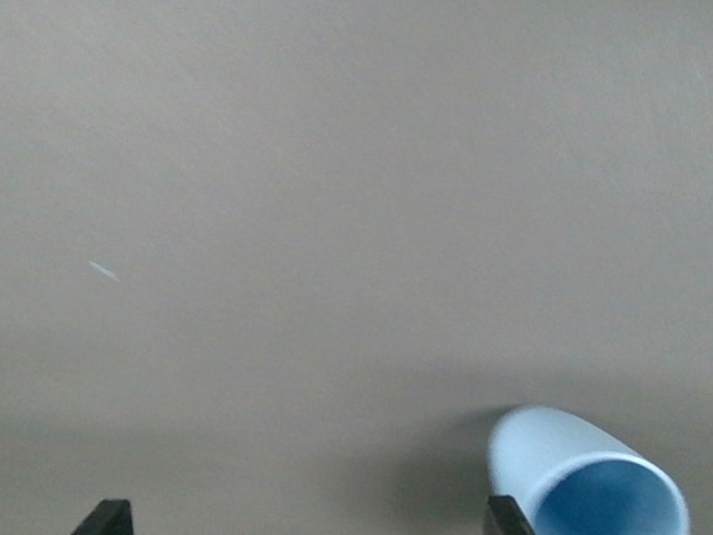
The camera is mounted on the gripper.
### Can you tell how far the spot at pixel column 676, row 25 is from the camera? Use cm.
35.2

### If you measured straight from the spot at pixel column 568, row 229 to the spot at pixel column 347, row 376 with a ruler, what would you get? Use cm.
16.0

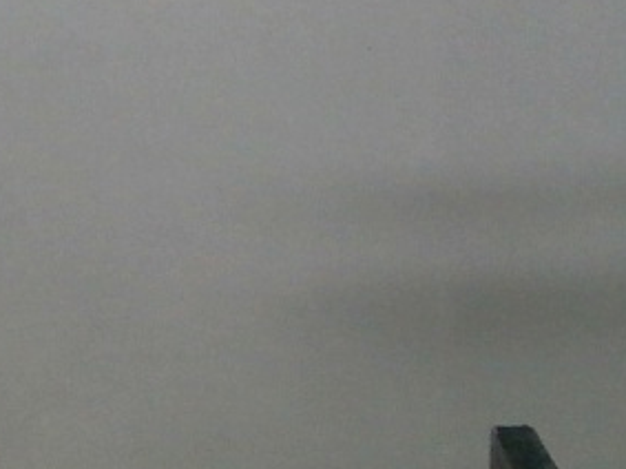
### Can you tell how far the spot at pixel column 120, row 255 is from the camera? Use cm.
61.4

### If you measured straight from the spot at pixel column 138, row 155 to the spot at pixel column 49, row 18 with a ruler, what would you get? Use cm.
11.0

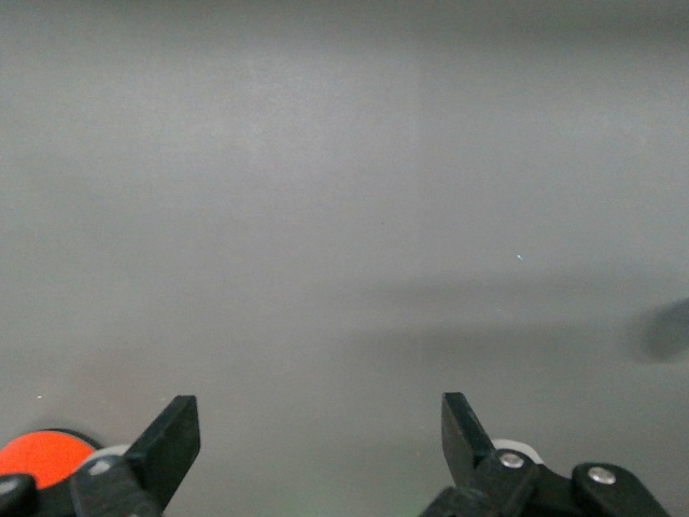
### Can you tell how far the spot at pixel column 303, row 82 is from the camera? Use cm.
52.5

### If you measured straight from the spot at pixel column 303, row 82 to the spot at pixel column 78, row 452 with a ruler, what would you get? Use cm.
59.9

